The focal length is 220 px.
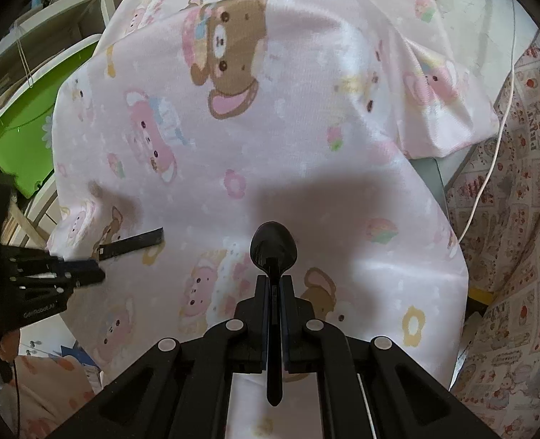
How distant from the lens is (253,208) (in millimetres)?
174

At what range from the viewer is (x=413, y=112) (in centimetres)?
14.0

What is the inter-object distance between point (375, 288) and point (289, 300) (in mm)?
110

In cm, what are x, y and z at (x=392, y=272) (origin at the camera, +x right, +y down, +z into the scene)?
(10.6, 4.5, 16.7)

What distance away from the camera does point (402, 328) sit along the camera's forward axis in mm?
140

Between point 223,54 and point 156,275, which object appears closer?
point 223,54

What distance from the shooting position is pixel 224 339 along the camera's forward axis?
0.216ft

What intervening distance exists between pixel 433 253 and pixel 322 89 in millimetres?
144

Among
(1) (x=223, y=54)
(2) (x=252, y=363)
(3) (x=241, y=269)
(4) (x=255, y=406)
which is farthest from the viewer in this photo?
(3) (x=241, y=269)

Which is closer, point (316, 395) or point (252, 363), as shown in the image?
point (252, 363)

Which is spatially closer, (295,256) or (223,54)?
(223,54)

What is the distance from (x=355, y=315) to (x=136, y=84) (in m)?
0.242

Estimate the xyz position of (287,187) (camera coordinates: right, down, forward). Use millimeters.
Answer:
(12, -21, 144)

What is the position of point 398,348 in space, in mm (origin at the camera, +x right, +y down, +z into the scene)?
(45, 45, 58)

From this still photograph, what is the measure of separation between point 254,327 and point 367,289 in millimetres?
126

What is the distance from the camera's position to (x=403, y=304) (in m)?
0.151

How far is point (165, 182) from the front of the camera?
187 mm

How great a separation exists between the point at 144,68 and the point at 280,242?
0.151 m

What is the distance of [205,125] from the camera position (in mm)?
131

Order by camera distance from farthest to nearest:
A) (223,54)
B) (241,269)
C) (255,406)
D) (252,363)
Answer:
(241,269)
(255,406)
(223,54)
(252,363)

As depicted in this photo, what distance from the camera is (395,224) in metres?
0.128

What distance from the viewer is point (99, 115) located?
145mm

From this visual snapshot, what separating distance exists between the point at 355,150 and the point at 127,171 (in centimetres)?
21.5
